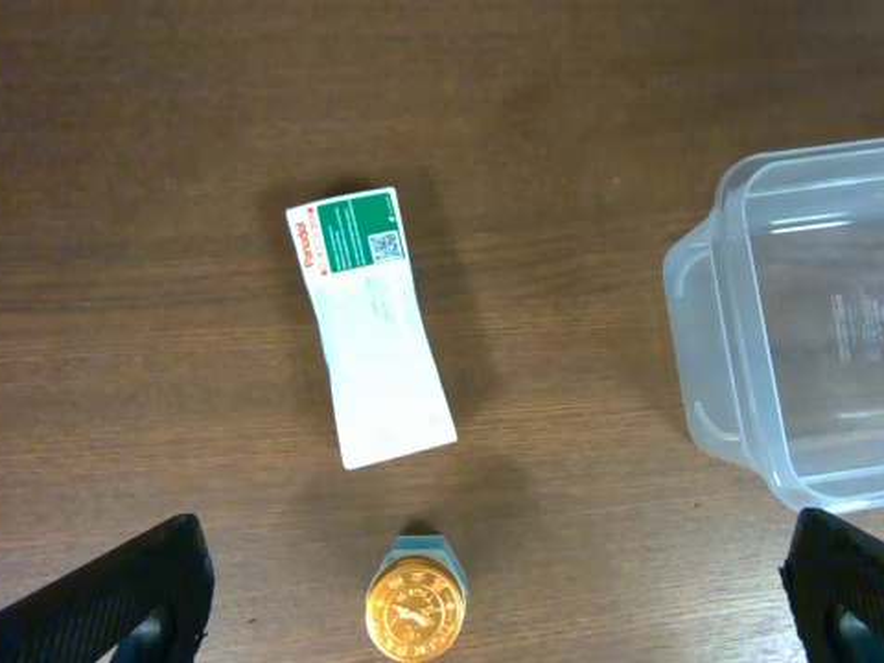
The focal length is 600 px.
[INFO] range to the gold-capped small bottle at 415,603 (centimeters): 23.3
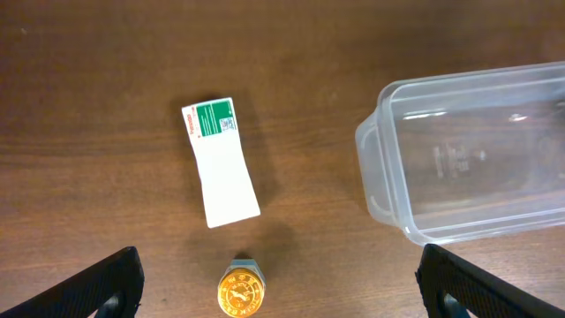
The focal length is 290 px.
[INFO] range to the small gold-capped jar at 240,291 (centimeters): 23.9
